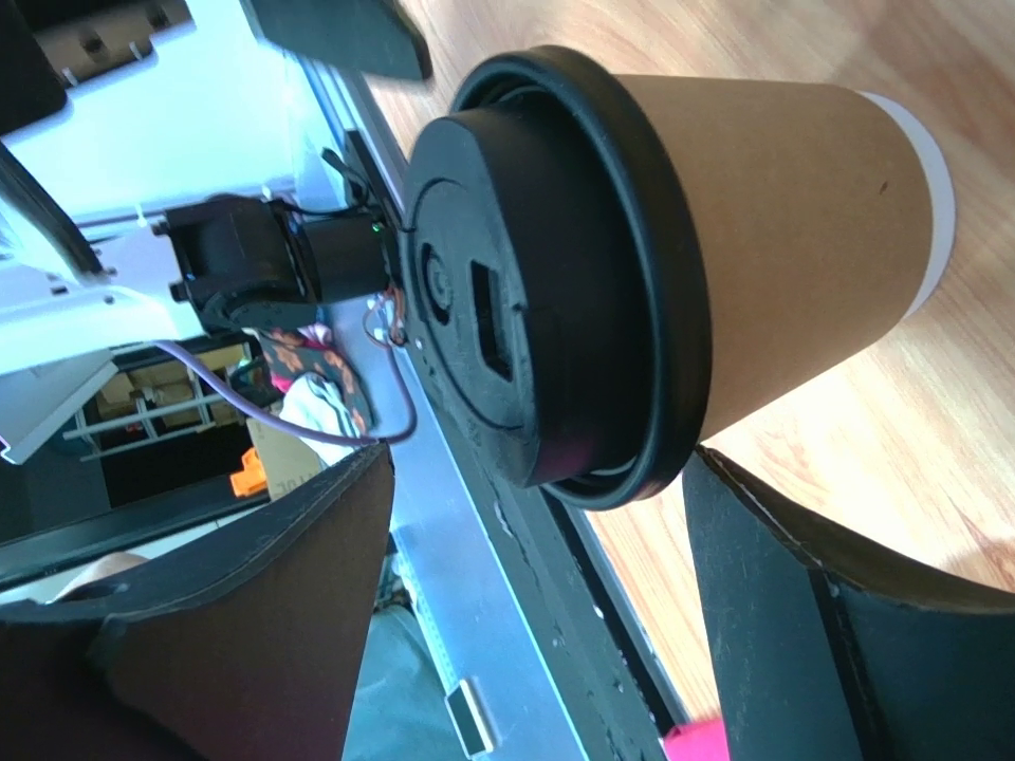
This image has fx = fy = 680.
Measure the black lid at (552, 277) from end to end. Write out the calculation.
Physical size ≈ 8.0 cm
Opposite edges: (526, 52), (580, 504)
Size in pixels = √((580 - 526)² + (504 - 52)²) = 455 px
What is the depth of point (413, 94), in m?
0.41
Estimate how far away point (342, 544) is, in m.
0.11
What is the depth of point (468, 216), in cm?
11.2
